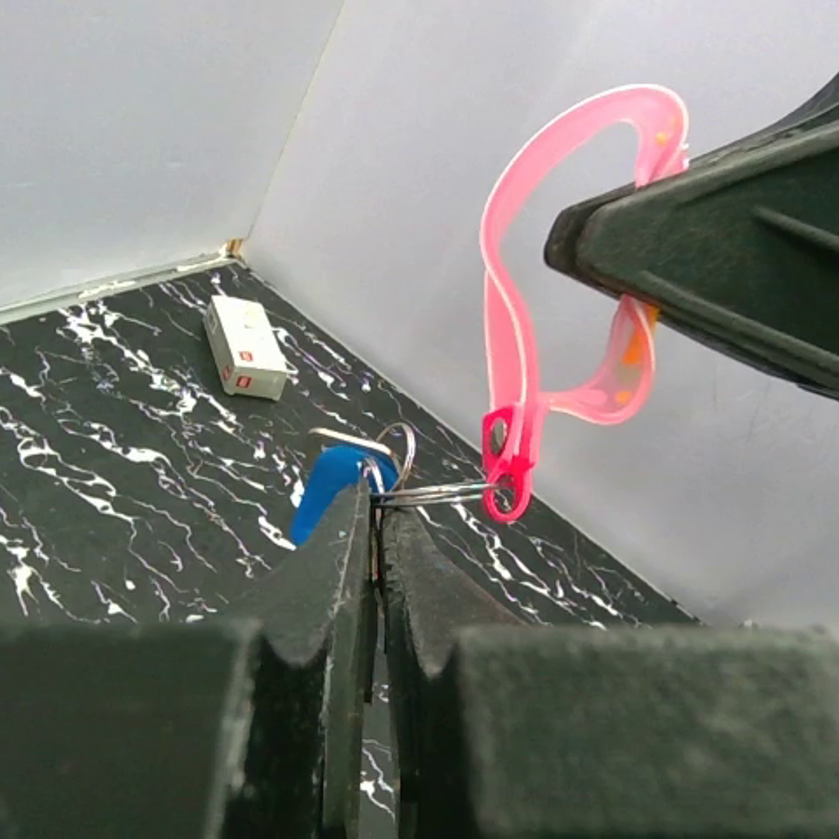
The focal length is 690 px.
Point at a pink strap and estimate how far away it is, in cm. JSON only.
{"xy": [616, 392], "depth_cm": 15.1}
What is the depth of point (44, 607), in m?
0.415
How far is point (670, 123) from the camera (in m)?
0.139
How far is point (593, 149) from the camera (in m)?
0.658
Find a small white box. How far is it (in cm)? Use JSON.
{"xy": [250, 362], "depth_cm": 63.5}
